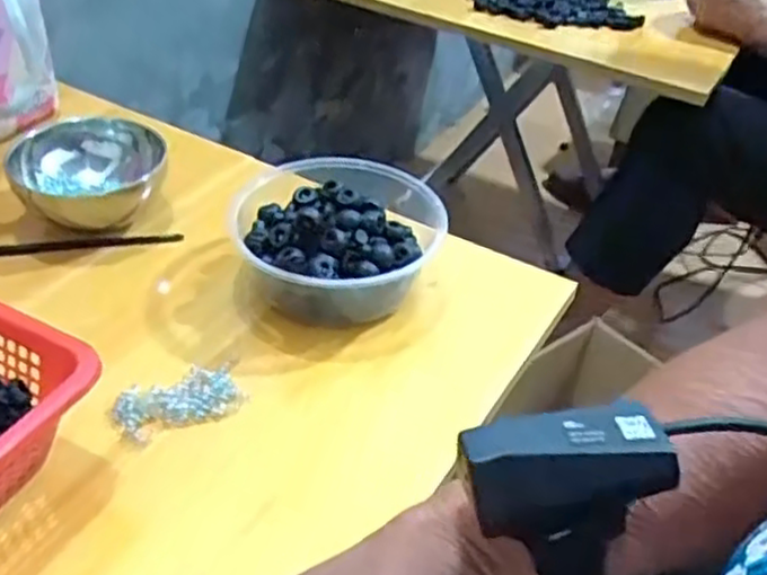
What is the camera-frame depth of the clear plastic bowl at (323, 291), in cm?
55.5
